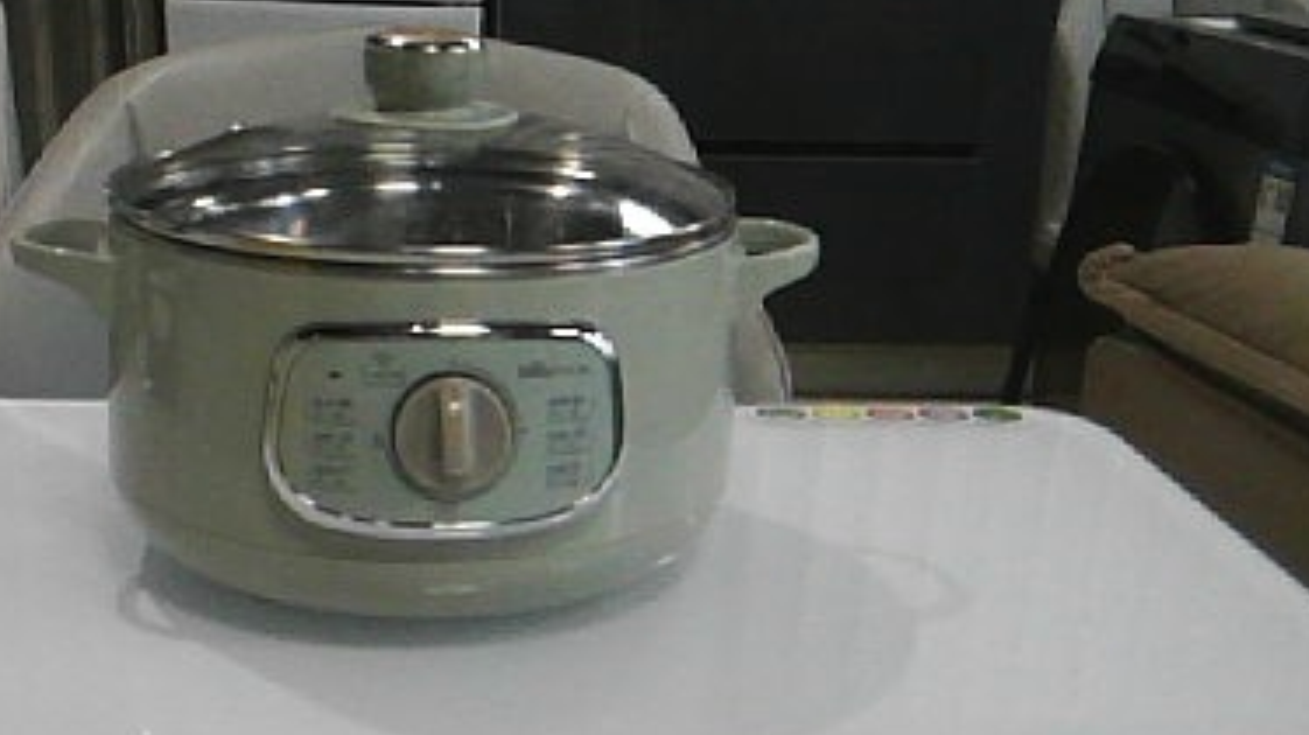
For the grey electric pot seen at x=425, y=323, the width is 9.9 inches.
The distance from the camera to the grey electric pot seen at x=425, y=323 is 21.9 inches.
